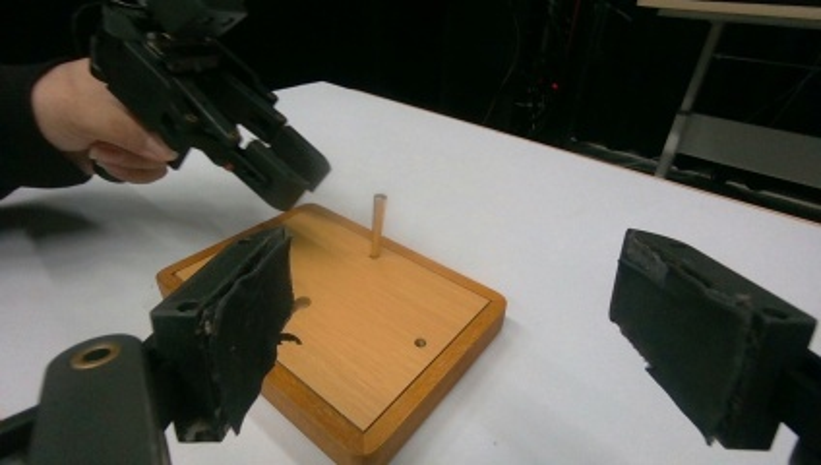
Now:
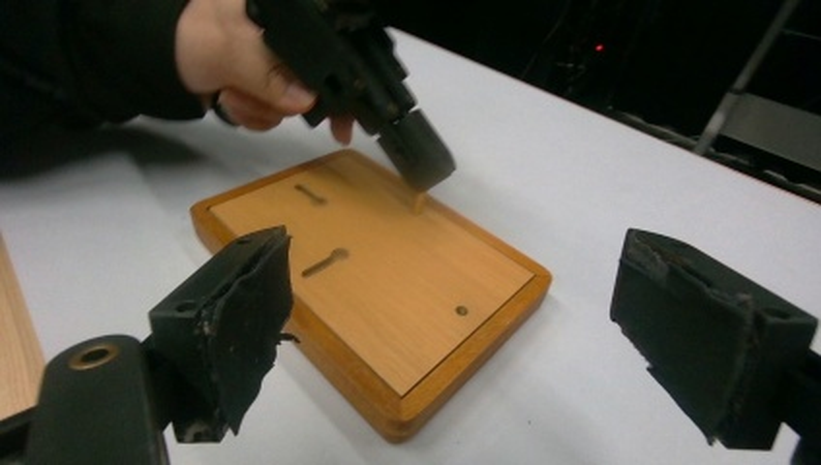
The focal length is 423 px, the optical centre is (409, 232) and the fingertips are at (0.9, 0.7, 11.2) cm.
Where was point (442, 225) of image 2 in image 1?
[399, 265]
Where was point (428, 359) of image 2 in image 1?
[388, 392]
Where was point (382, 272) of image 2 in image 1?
[342, 315]
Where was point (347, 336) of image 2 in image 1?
[310, 379]
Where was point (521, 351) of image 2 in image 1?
[486, 375]
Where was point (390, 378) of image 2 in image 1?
[352, 415]
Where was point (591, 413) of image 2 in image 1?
[558, 428]
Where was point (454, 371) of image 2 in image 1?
[414, 401]
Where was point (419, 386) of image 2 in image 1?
[380, 419]
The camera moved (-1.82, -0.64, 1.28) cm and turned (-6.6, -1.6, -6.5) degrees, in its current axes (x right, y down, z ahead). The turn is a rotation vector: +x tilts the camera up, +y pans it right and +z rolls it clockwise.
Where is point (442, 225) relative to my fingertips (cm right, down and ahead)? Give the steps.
In image 1: (399, 265)
Lens distortion: small
With the camera's turn undone = (399, 265) rotated by (6.6, 1.6, 6.5) degrees = (410, 216)
Disparity in x = 410 - 442 = -32 px
Pixels from centre = 410 - 409 = 1 px
Depth = (focal length * move right - pixels from centre * move ahead) / disparity = (423 * (-1.82) - 1 * 1.28) / (-32) = (-769.86 - 1.28) / (-32) = -771.14 / (-32) = 24.1 cm
Right of the camera = (x - centre x) * depth / focal length = (442 - 409) * 24.1 / 423 = 1.9 cm
Down from the camera = (y - centre y) * depth / focal length = (225 - 232) * 24.1 / 423 = -0.4 cm
From the fingertips = (right, down, depth) - fingertips = (1.9, -0.4, 24.1) - (0.9, 0.7, 11.2) = (1.0, -1.1, 12.9) cm
If I closed now, would that point be between the fingertips? no
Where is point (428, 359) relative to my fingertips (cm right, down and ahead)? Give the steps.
In image 1: (388, 392)
Lens distortion: small
With the camera's turn undone = (388, 392) rotated by (6.6, 1.6, 6.5) degrees = (386, 336)
Disparity in x = 386 - 428 = -42 px
Pixels from centre = 386 - 409 = -23 px
Depth = (focal length * move right - pixels from centre * move ahead) / disparity = (423 * (-1.82) - (-23) * 1.28) / (-42) = (-769.86 - (-29.44)) / (-42) = -740.42 / (-42) = 17.6 cm
Right of the camera = (x - centre x) * depth / focal length = (428 - 409) * 17.6 / 423 = 0.8 cm
Down from the camera = (y - centre y) * depth / focal length = (359 - 232) * 17.6 / 423 = 5.3 cm
From the fingertips = (right, down, depth) - fingertips = (0.8, 5.3, 17.6) - (0.9, 0.7, 11.2) = (-0.1, 4.6, 6.4) cm
If I closed now, would that point be between the fingertips? no
